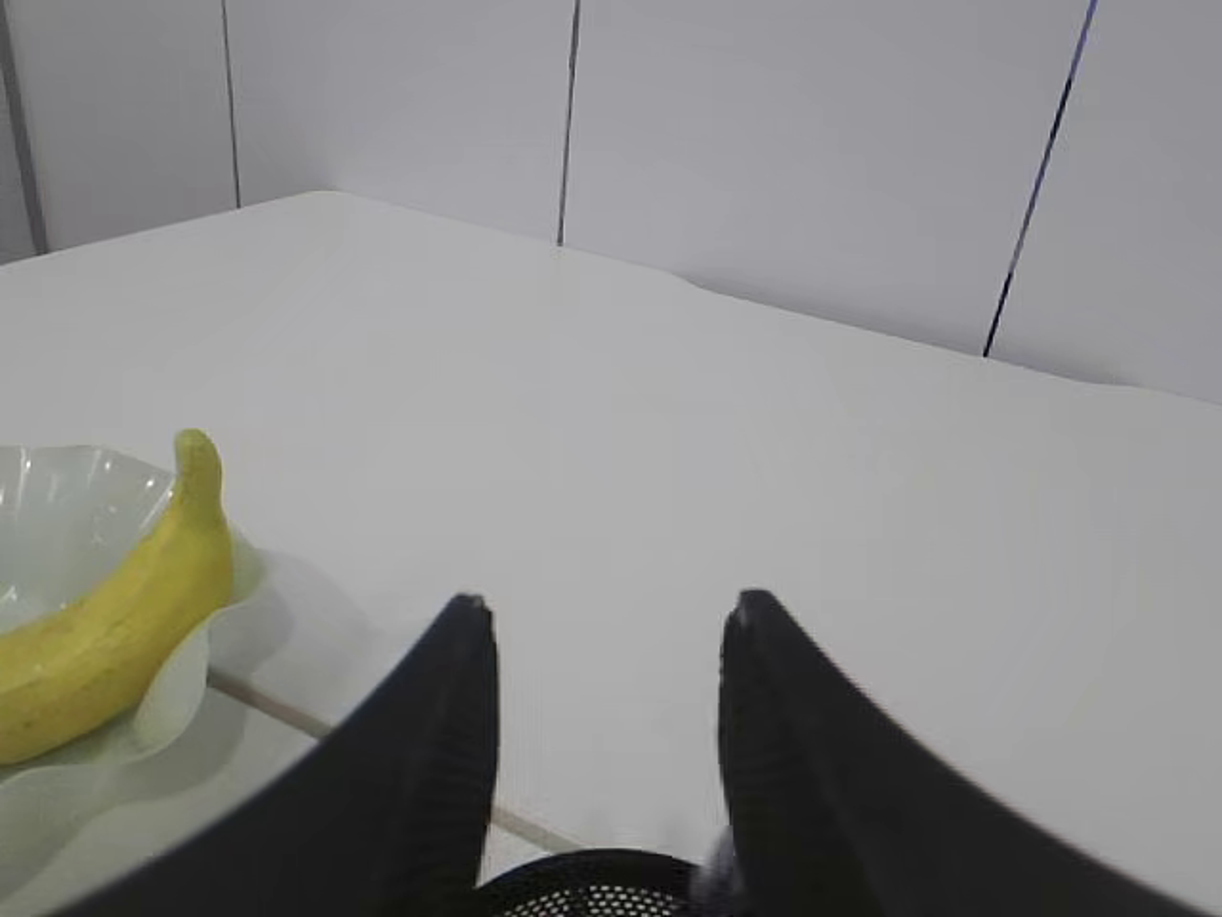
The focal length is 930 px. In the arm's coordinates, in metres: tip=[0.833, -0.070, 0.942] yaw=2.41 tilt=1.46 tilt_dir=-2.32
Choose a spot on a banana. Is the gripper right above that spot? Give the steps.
Banana: at (79, 663)
Where the gripper would land: below the image
Error right in the image ≈ -0.151 m
Error up in the image ≈ 0.137 m
Image right, in the arm's axes = (cos(yaw), sin(yaw)) = (cos(2.41), sin(2.41)) = (-0.744, 0.668)
Image up, in the arm's axes = (-sin(yaw), cos(yaw)) = (-0.668, -0.744)
Move = error right × image right + error up × image up = -0.151 × (-0.744, 0.668) + 0.137 × (-0.668, -0.744) = (0.021, -0.203) m
New position = tip + move = (0.833, -0.070) + (0.021, -0.203) = (0.854, -0.273) m
Distance to move = √(0.021² + (-0.203)²) = 0.204 m
Lined up (within 0.02 m)? 0.204 ≥ 0.02, so no
